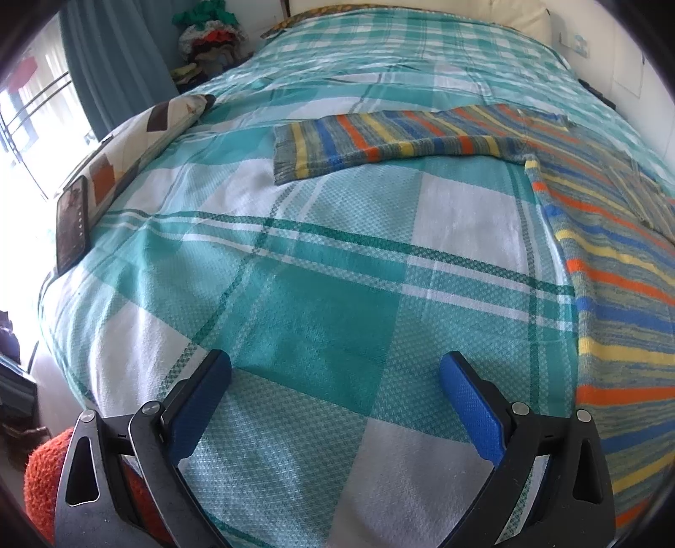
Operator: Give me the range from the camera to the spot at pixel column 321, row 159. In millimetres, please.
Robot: 199 millimetres
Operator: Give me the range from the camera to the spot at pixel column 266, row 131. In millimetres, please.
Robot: 261 millimetres
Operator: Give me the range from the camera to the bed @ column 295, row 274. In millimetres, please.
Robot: 141 millimetres
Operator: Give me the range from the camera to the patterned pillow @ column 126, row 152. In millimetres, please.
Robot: 285 millimetres
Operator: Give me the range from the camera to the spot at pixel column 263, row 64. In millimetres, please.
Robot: 774 millimetres
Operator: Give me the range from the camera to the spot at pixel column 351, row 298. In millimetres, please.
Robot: 129 millimetres
